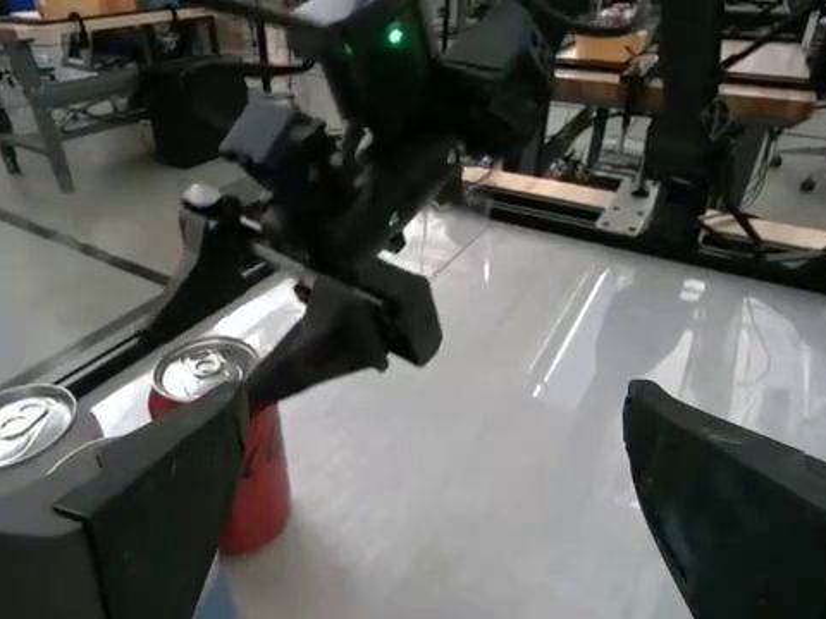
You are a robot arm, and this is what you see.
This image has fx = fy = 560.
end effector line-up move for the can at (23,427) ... Left: 18.1 cm, then down: 8.2 cm.
